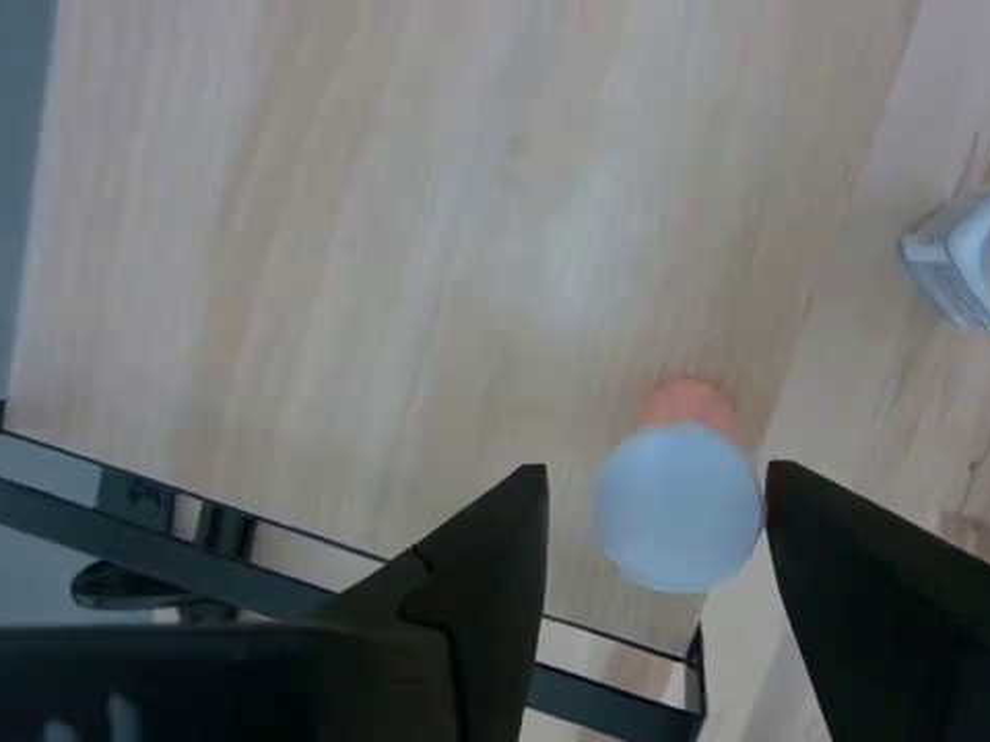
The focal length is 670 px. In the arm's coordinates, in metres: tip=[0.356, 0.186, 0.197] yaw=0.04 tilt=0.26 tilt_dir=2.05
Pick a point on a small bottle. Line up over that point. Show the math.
Small bottle: at (679, 506)
Going straight down, the gripper lands at: (656, 494)
Offset right in the picture ~ 0.004 m
Offset up in the picture ~ 0.002 m
Picture right, in the arm's axes = (cos(yaw), sin(yaw)) = (cos(0.04), sin(0.04)) = (0.999, 0.040)
Picture up, in the arm's axes = (-sin(yaw), cos(yaw)) = (-0.040, 0.999)
Move = offset right * picture right + offset up * picture up = 0.004 * (0.999, 0.040) + 0.002 * (-0.040, 0.999) = (0.004, 0.002) m
Goal = tip + move = (0.356, 0.186) + (0.004, 0.002) = (0.360, 0.188) m
Length of the move = sqrt(0.004**2 + 0.002**2) = 0.004 m
Lined up before the move (within 0.02 m)? 0.004 < 0.02, so yes
